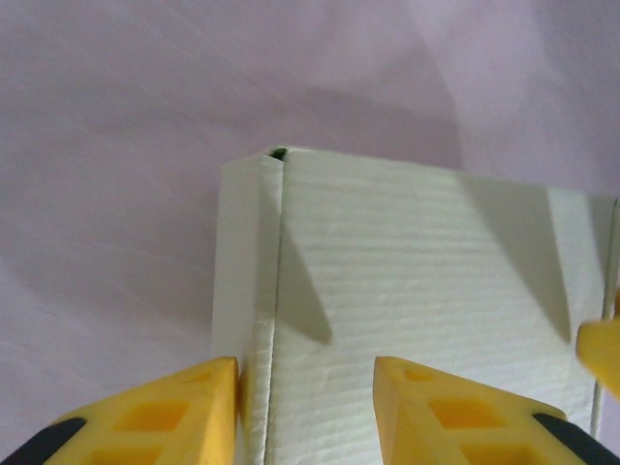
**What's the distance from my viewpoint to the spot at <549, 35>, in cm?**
Around 21.1 centimetres.

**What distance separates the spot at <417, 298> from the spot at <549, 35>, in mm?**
Best guess: 198 millimetres.

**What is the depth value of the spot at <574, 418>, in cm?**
The camera is 14.0 centimetres from the spot at <574, 418>.

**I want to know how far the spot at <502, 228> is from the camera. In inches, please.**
That's 4.8 inches.

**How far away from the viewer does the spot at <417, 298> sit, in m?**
Close to 0.106 metres.

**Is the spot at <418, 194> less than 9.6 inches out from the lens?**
yes

